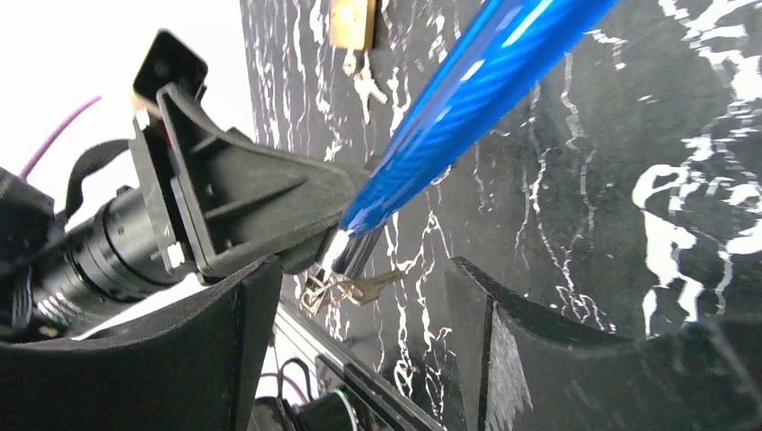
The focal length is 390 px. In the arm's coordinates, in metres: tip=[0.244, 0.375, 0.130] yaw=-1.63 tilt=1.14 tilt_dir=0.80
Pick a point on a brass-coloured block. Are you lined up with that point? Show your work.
Brass-coloured block: pixel (352, 22)
Going straight down, the gripper lands at: (547, 224)
Offset right in the picture: about -0.177 m
Offset up in the picture: about 0.132 m
Picture right, in the arm's axes = (cos(yaw), sin(yaw)) = (cos(-1.63), sin(-1.63)) = (-0.059, -0.998)
Picture up, in the arm's axes = (-sin(yaw), cos(yaw)) = (0.998, -0.059)
Move = offset right * picture right + offset up * picture up = -0.177 * (-0.059, -0.998) + 0.132 * (0.998, -0.059) = (0.142, 0.169) m
New position = tip + move = (0.244, 0.375) + (0.142, 0.169) = (0.386, 0.544) m
Distance to move = sqrt(0.142^2 + 0.169^2) = 0.221 m
Lined up (within 0.02 m)? 0.221 >= 0.02, so no
